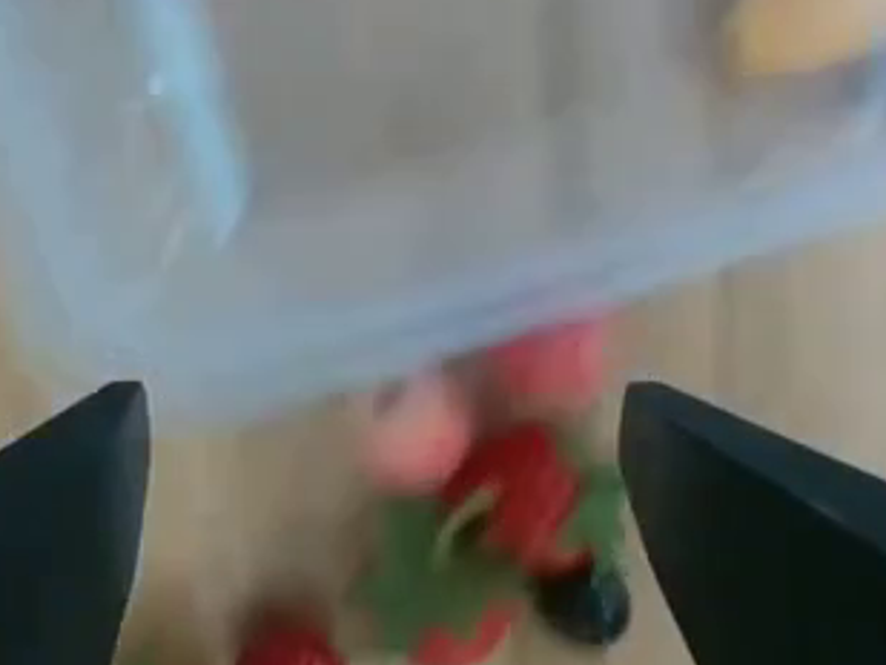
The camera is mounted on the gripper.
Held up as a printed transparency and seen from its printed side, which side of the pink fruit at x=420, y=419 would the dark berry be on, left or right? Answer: right
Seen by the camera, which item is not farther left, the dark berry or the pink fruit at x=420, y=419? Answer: the dark berry
